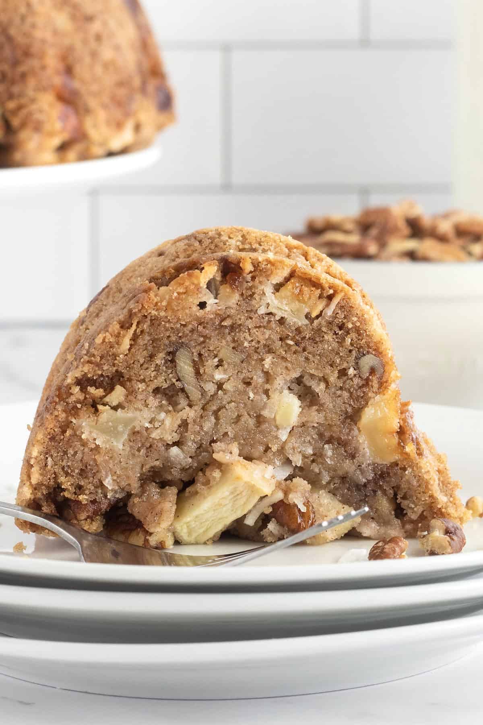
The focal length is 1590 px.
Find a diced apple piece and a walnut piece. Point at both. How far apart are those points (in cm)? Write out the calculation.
Diced apple piece: at (220, 500), depth ≈ 36.4 cm
Walnut piece: at (187, 373), depth ≈ 36.6 cm
Offset in the image plane ≈ 3.0 cm
Depth offset = 36.6 - 36.4 = 0.2 cm
Straight-line distance = sqrt(offset in the image plane^2 + depth offset^2) = sqrt(3.0^2 + 0.2^2) = 3.0 cm
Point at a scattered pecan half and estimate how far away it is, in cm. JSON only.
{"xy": [442, 537], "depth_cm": 35.7}
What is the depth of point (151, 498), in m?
0.37
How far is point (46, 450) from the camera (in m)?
0.36
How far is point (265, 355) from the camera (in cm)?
36.9
